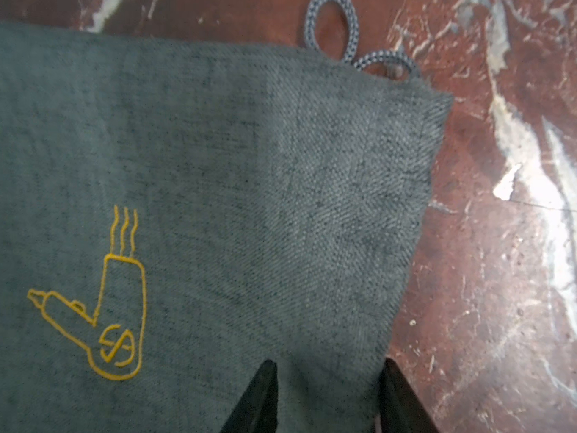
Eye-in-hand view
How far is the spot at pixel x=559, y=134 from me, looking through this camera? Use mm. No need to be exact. It's about 79 millimeters away.
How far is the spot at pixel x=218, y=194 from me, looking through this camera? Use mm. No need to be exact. It's about 103 millimeters away.
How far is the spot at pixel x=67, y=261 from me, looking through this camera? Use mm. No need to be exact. It's about 135 millimeters away.
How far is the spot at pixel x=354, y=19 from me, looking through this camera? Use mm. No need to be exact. It's about 94 millimeters away.
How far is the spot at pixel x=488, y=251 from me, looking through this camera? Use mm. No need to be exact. It's about 89 millimeters away.
